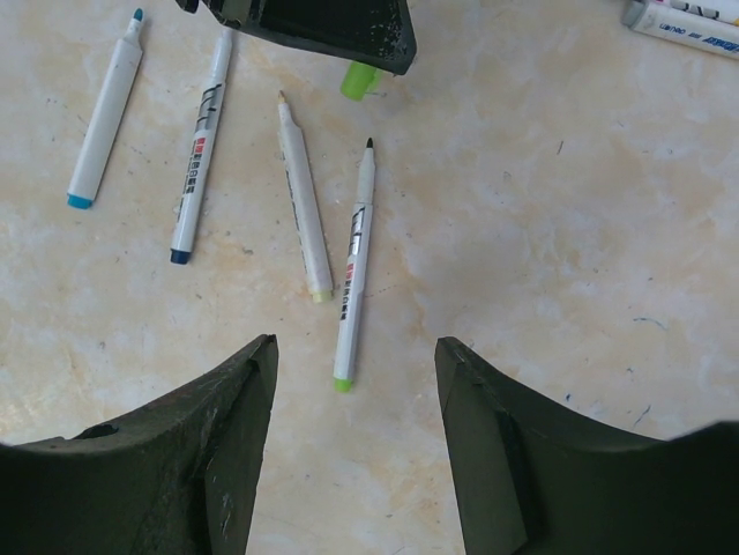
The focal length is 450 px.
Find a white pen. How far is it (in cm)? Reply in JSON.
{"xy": [352, 295], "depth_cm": 23.6}
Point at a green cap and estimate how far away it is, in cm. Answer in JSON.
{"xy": [342, 386], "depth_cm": 24.0}
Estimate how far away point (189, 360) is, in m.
0.254
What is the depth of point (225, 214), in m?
0.248
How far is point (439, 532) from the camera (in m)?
0.252
